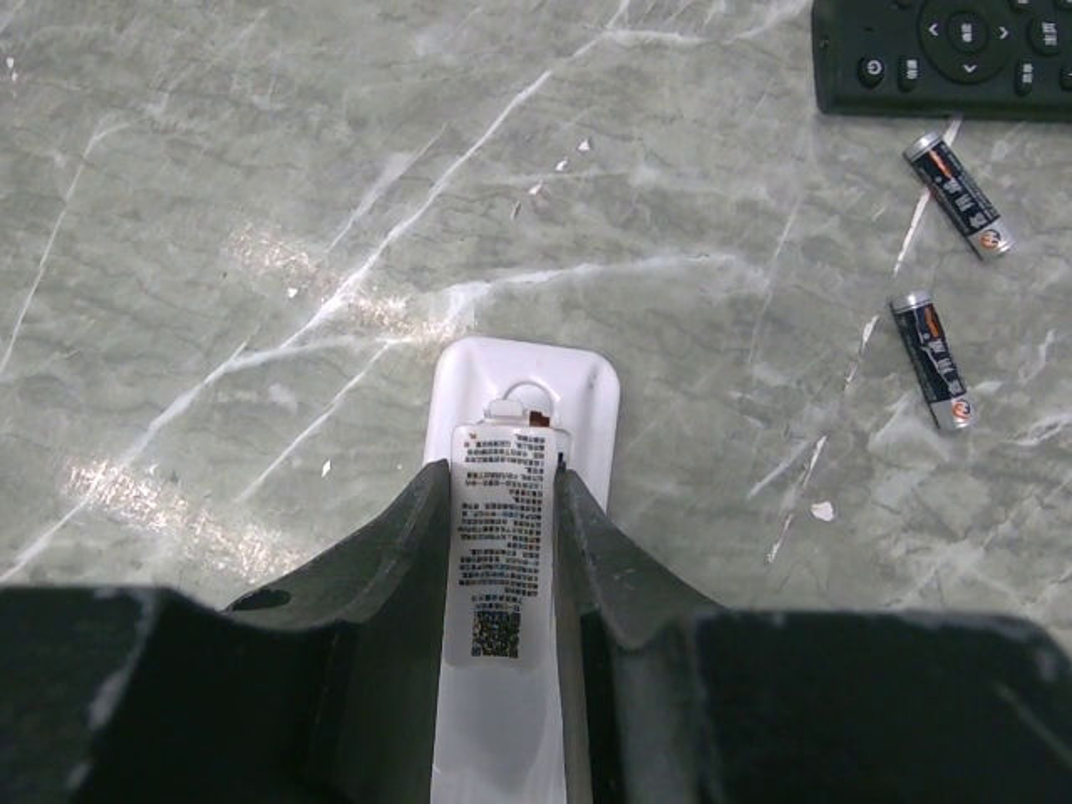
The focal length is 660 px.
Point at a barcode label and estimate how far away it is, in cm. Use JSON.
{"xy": [499, 464], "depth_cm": 15.1}
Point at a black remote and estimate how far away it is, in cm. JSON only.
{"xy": [891, 57], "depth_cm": 18.9}
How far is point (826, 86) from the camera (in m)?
0.19
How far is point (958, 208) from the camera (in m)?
0.19
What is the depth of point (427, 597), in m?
0.10
